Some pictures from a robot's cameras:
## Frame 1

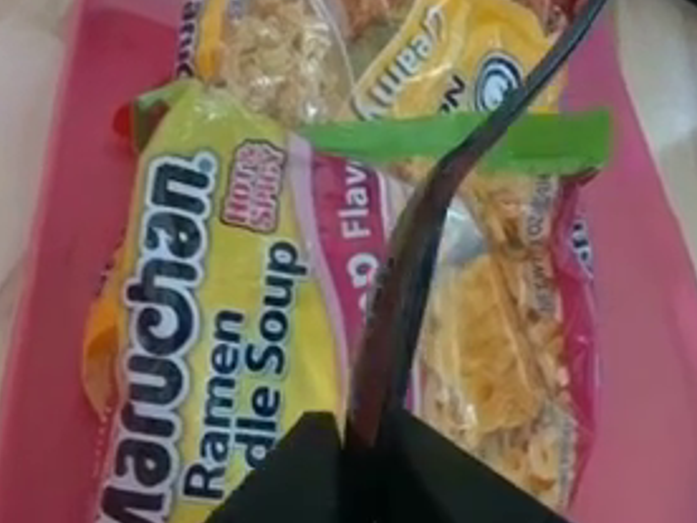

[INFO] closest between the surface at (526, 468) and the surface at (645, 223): the surface at (526, 468)
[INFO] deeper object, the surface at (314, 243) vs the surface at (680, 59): the surface at (680, 59)
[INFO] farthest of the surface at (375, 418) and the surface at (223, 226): the surface at (223, 226)
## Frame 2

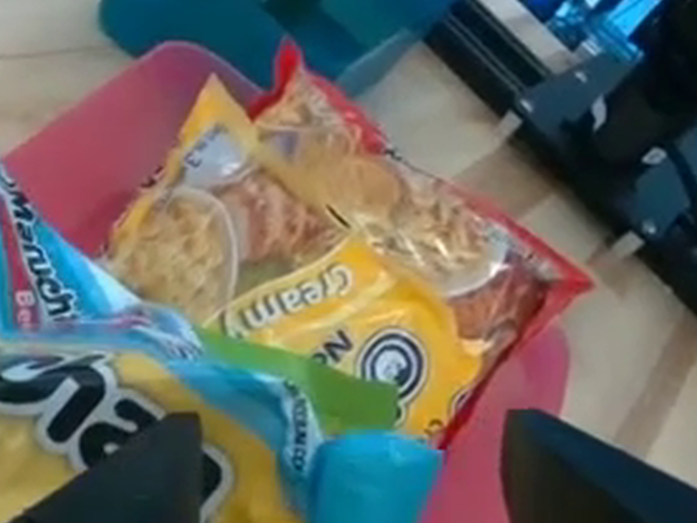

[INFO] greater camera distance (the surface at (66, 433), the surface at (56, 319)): the surface at (56, 319)
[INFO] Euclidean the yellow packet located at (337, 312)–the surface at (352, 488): 124 mm
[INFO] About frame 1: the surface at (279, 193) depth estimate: 174 mm
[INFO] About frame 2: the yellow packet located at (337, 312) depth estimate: 238 mm
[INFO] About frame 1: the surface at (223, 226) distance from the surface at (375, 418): 77 mm
